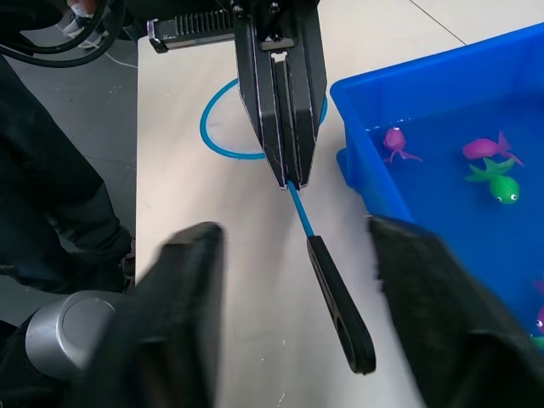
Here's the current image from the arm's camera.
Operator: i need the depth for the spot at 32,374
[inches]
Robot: 11.9 inches
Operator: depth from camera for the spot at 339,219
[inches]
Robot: 10.1 inches
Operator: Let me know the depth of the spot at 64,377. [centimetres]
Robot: 30.2 centimetres
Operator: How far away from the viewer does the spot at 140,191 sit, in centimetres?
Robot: 32.3 centimetres
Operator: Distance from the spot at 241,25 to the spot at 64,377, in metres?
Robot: 0.339 metres
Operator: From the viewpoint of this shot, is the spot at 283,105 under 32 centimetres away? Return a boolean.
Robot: true
